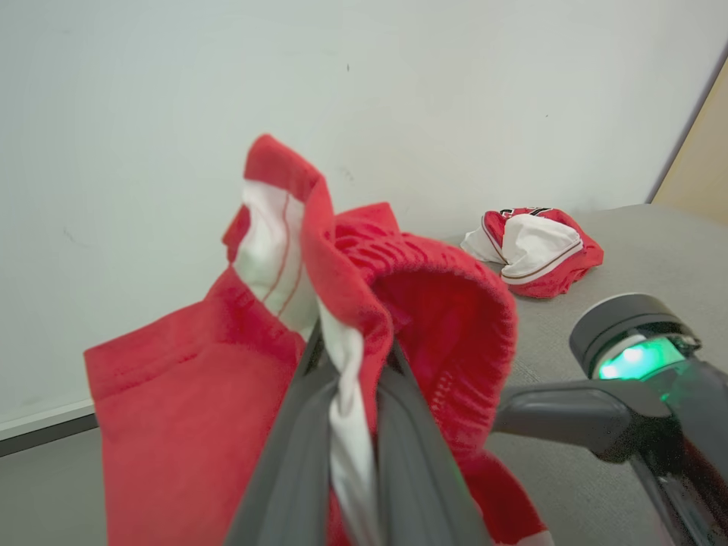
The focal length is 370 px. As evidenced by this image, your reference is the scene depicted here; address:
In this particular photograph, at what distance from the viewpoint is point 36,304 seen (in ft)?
1.600

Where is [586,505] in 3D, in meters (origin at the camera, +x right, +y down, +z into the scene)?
(0.239, 0.250, 0.389)

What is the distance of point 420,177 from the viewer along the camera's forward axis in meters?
0.786

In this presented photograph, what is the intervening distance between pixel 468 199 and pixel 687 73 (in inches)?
37.03

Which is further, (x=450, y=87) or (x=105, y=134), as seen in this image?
(x=450, y=87)

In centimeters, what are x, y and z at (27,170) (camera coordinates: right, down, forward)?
(-40.7, -12.6, 41.8)

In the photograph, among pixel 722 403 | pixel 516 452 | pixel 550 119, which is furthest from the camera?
pixel 550 119

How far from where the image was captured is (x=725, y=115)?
1.146 meters

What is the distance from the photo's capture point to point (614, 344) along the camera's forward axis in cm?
14.9

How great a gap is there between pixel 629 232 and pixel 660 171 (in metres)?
0.961

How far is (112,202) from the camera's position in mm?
488

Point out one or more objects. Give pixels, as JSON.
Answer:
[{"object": "red garment", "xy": [192, 410]}]

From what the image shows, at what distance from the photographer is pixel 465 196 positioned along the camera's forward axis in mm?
895

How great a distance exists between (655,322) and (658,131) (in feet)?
4.956

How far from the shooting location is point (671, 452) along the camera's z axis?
106mm

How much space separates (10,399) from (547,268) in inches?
32.91

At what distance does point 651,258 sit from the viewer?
673mm

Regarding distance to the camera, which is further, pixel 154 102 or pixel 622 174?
pixel 622 174
